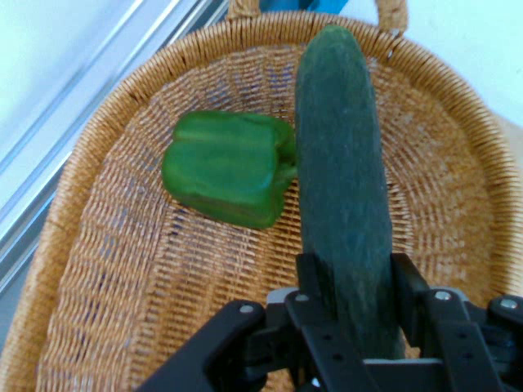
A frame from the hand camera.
Confirm or deny: the pepper is wider than 0.039 m.
[1] No
[2] Yes
Answer:
2
depth check: the cucumber vs the pepper, which is farther
[1] the pepper
[2] the cucumber
Answer:
1
